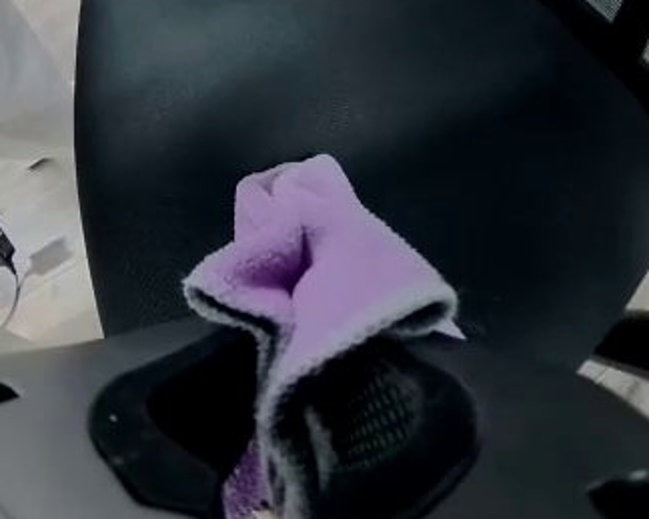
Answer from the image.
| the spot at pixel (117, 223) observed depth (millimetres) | 146 |
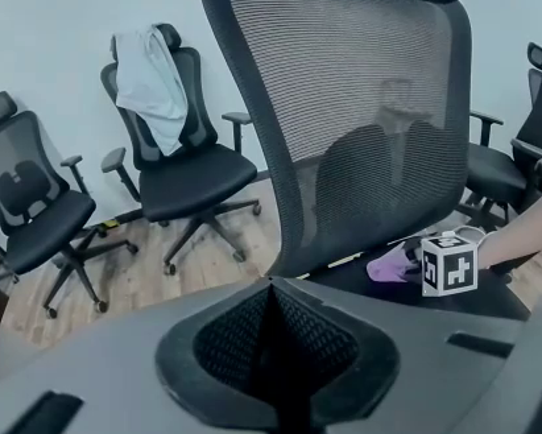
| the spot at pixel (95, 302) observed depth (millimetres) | 779 |
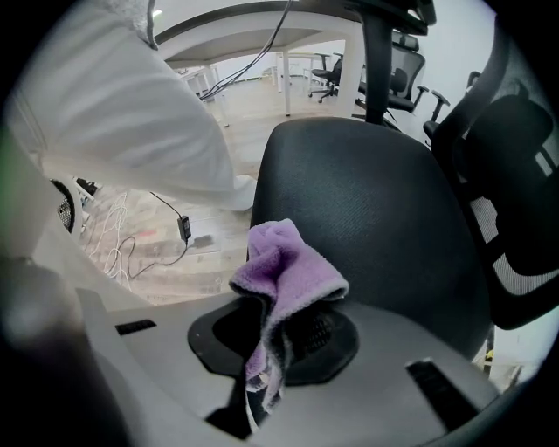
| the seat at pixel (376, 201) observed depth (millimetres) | 148 |
